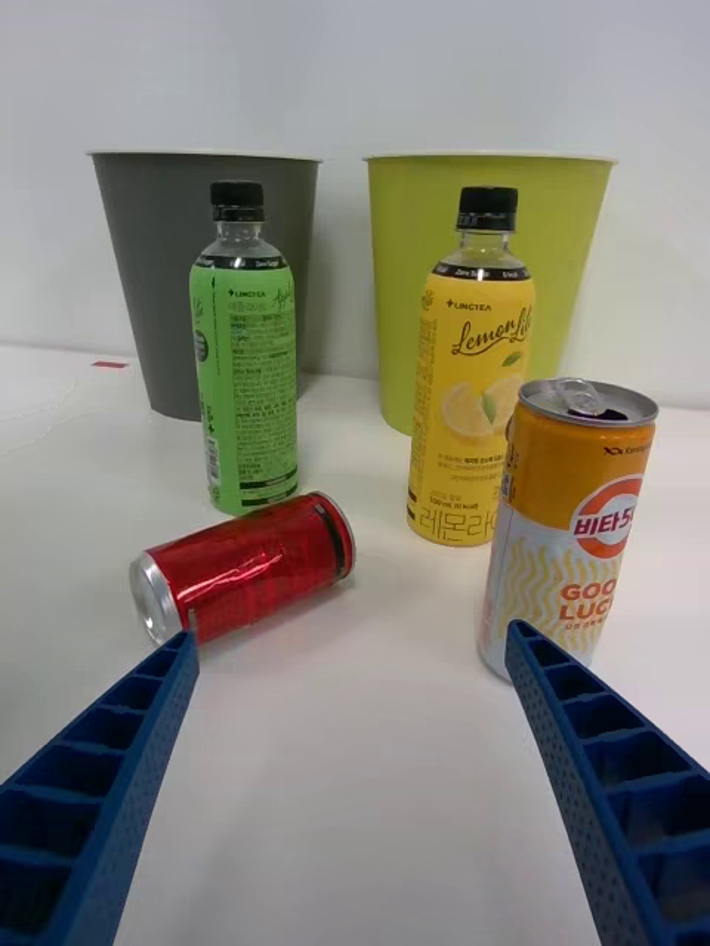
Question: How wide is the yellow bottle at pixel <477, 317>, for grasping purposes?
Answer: About 6.0 cm.

